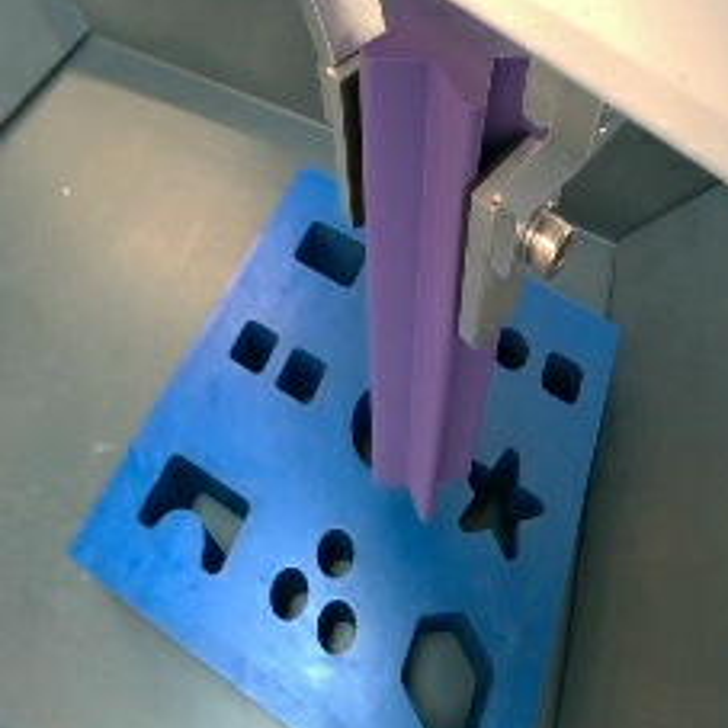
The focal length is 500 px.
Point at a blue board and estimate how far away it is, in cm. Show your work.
Location: (280, 537)
Edges: (169, 385), (566, 588)
Size in the image = sqrt((566 - 169)^2 + (588 - 385)^2) = 446 px
True size ≈ 22.9 cm
Distance = focal length * true size / size in the image = 500 * 22.9 / 446 = 25.7 cm
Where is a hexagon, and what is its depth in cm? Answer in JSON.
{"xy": [447, 671], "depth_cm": 27.7}
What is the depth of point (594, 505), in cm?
30.8
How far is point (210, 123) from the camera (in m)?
0.439
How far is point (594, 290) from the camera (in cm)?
38.5
